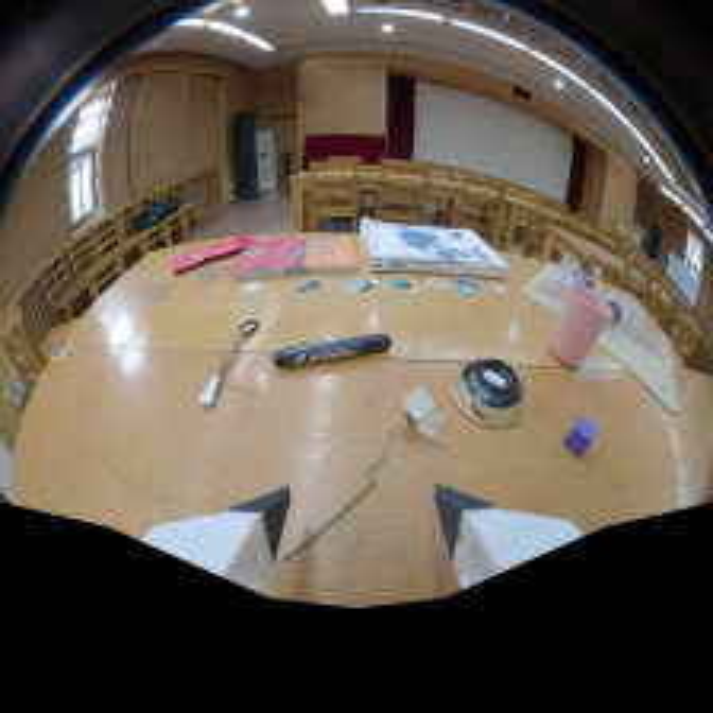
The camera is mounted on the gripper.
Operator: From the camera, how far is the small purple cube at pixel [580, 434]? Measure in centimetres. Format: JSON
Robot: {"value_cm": 21.4}
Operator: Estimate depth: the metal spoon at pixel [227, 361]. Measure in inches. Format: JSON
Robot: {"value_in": 12.0}
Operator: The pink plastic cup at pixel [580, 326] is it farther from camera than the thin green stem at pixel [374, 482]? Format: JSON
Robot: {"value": true}
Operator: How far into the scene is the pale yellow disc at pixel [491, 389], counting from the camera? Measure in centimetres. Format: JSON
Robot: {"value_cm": 26.0}
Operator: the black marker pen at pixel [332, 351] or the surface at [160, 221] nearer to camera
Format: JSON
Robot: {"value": "black marker pen at pixel [332, 351]"}
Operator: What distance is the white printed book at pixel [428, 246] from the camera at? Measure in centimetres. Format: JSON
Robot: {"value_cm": 52.0}
